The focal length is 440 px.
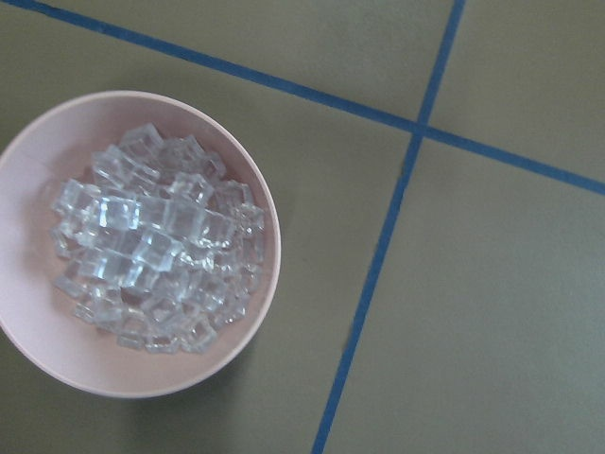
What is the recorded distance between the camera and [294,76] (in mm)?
383

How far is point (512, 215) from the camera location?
0.389 m

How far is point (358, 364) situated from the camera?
0.392m

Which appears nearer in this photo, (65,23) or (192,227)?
(192,227)

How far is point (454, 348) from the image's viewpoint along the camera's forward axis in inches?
15.46

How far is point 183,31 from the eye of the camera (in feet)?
1.250

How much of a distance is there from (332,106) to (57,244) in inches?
10.01

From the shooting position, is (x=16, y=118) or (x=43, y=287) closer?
(x=43, y=287)

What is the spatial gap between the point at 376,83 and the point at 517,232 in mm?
182

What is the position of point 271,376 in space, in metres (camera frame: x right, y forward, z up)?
(-0.029, 0.391, -0.135)

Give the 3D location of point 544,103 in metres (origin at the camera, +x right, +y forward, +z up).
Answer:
(0.214, 0.386, 0.108)

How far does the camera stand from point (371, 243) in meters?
0.388

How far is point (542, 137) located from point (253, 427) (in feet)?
1.196

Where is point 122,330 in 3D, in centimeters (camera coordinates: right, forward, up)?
(-14.2, 34.2, -8.2)

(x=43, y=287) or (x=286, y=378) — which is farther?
(x=286, y=378)

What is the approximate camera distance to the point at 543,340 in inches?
15.49

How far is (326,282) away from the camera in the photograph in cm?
38.9

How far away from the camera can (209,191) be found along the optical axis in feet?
1.113

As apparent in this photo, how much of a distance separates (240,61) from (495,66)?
22.5 centimetres

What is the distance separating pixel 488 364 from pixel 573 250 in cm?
12.8

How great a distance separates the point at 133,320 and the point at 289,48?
0.857ft
